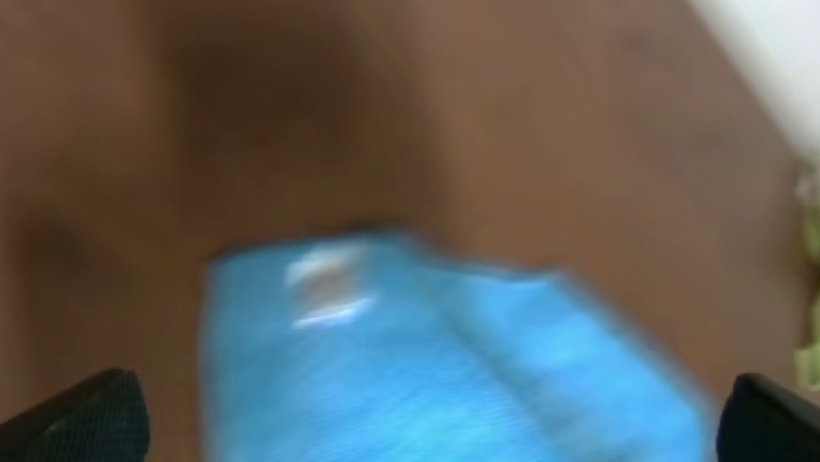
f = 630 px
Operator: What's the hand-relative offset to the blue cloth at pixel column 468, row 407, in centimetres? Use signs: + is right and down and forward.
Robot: [+1.6, +11.0, +10.7]
